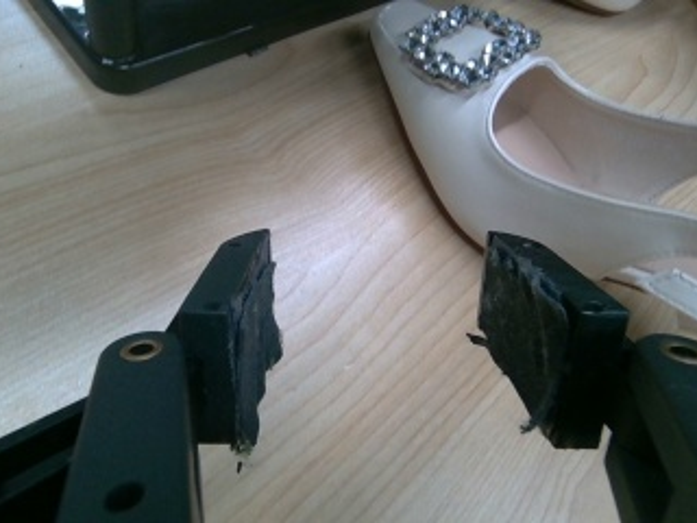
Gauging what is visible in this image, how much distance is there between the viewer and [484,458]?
16.4 cm

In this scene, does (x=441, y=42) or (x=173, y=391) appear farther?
(x=441, y=42)

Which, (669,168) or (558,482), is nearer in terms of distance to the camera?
(558,482)

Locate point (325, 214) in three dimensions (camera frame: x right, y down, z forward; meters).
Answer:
(-0.009, -0.018, 0.185)

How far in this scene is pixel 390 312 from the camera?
0.579ft

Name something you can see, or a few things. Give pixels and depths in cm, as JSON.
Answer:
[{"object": "rhinestone buckle", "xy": [462, 42], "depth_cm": 19.2}]

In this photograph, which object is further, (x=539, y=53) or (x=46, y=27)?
(x=539, y=53)

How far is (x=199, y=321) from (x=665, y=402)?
0.215 ft

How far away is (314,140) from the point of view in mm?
199

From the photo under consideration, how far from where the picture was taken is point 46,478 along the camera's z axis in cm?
6.2

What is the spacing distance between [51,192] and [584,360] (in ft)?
0.531

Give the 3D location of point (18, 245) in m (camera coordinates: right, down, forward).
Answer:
(-0.103, -0.005, 0.143)

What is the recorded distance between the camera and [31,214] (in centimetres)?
14.8

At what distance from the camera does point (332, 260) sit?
0.582 feet

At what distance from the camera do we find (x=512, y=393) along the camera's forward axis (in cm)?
17.9

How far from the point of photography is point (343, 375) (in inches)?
6.31

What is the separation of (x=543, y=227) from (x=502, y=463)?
0.277ft

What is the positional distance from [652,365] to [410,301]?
11.5cm
